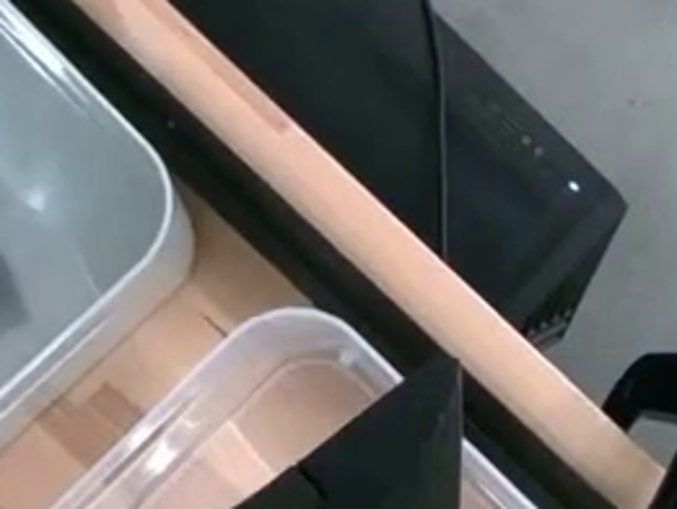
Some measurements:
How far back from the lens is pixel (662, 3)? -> Pixel (662, 3) has a depth from the camera of 124.8 cm.
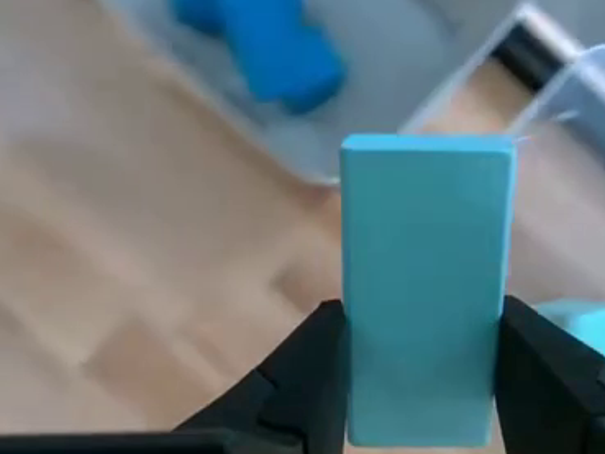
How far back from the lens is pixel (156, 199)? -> Pixel (156, 199) has a depth from the camera of 29.4 cm.
